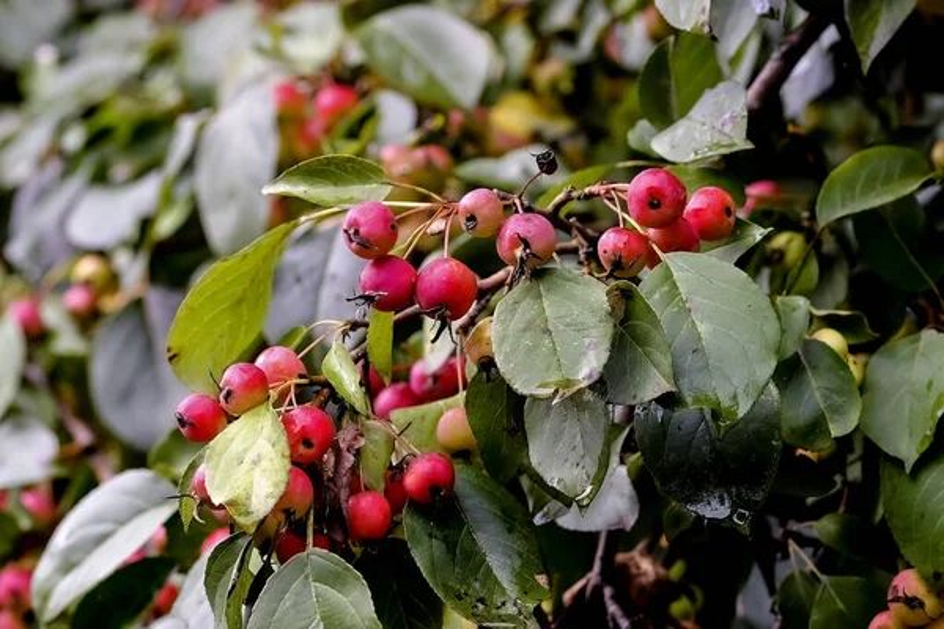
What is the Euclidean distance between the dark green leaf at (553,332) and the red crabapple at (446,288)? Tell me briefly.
Estimated: 3.4 centimeters.
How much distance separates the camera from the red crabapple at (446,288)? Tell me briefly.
I'd say 41.4 centimeters.
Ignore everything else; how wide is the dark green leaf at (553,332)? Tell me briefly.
About 3.3 centimeters, judging by the image.
